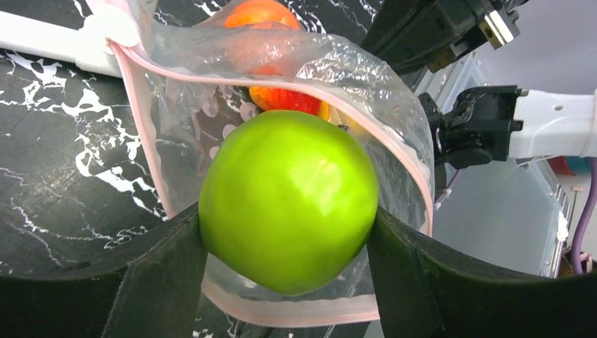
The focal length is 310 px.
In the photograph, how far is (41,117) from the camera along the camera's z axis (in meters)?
0.240

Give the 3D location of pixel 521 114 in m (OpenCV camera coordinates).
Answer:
(0.249, -0.063, 0.328)

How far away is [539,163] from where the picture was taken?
0.717 metres

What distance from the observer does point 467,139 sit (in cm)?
36.0

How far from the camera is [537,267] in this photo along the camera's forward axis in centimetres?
65.6

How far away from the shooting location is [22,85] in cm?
23.5

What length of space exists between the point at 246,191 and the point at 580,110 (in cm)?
36.6

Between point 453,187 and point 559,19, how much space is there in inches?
12.42

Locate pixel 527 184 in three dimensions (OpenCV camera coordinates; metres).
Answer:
(0.526, 0.029, 0.674)

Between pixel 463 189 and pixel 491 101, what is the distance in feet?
0.752

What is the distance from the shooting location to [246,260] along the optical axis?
0.115 meters

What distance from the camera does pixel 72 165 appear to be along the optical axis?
24.6 centimetres

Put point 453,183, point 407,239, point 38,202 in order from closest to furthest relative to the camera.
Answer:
point 407,239
point 38,202
point 453,183

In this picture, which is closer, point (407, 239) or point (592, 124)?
point (407, 239)

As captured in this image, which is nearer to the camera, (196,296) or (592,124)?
(196,296)

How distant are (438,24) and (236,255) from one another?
16.6 centimetres

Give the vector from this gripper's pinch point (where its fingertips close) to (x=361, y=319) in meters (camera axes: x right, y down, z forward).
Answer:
(0.042, 0.068, 0.026)

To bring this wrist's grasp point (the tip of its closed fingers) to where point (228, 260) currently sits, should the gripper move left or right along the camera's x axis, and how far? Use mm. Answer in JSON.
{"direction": "left", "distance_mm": 23}

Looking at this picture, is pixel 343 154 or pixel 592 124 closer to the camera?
pixel 343 154

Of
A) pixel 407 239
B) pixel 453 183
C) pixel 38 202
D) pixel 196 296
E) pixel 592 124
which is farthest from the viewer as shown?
pixel 453 183

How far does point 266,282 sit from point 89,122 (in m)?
0.230

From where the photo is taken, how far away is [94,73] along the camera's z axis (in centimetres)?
26.2

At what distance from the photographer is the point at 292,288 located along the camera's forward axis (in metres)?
0.119

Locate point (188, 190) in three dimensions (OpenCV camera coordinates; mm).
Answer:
(-100, 18, 291)

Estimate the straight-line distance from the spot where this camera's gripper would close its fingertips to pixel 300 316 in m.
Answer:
0.067

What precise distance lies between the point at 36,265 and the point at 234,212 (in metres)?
0.217

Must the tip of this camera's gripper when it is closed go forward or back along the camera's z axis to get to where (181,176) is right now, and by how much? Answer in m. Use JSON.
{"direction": "forward", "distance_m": 0.141}
